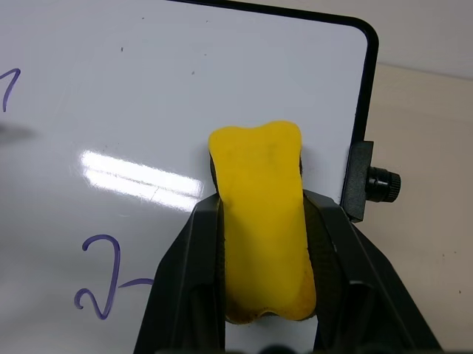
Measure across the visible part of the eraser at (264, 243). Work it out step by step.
Physical size ~ 6.3 cm
Edge pixels: (253, 128), (271, 313)
Apparent size = sqrt((271 - 253)**2 + (313 - 128)**2) = 186 px
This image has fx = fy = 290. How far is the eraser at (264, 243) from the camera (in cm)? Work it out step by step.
Distance from the camera = focal length * physical size / apparent size = 290 * 6.3 / 186 = 9.8 cm
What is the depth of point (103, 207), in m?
0.121
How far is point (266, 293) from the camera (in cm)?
8.8
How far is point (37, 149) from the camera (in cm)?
13.0
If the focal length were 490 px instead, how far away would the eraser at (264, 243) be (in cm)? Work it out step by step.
Distance from the camera = focal length * physical size / apparent size = 490 * 6.3 / 186 = 16.6 cm
